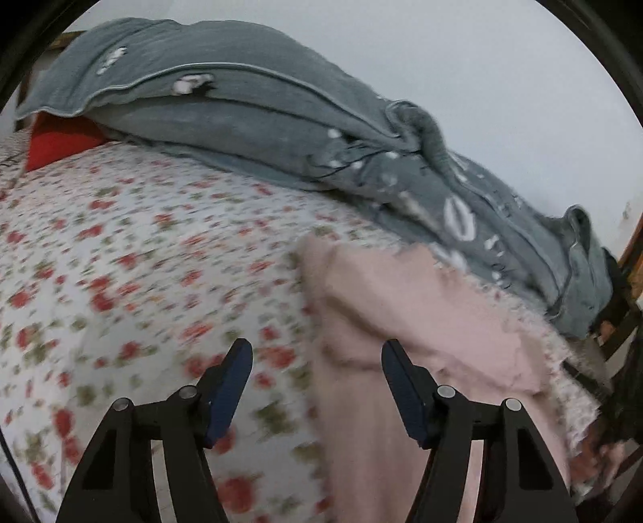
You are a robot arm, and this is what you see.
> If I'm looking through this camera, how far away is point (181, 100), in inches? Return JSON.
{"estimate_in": 10.6}
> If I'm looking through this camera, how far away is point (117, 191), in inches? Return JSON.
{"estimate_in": 9.4}
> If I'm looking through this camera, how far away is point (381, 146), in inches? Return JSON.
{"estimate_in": 14.3}
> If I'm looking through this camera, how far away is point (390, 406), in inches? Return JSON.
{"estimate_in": 6.4}
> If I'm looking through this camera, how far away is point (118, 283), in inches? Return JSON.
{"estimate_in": 6.0}
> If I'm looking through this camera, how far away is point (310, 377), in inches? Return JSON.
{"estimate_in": 6.4}
